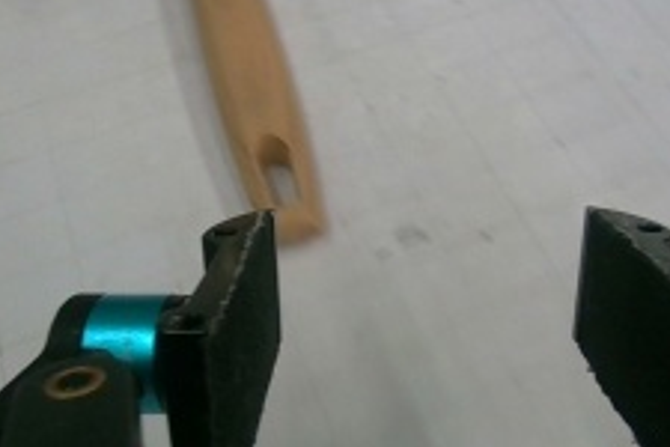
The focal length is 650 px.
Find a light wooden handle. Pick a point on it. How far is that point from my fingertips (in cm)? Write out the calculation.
Where the fingertips would meet: pixel (413, 272), depth ≈ 11.2 cm
Light wooden handle: pixel (251, 78), depth ≈ 18.7 cm
Forward = object depth - fingertip depth = 18.7 - 11.2 = 7.5 cm
Right of the fingertips ≈ -4.1 cm
Down from the fingertips ≈ -5.2 cm
Total distance = √(forward² + right² + down²) = √(7.5² + (-4.1)² + (-5.2)²) = 10.0 cm
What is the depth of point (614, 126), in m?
0.198
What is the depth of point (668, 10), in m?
0.222
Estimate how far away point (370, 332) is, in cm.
16.7
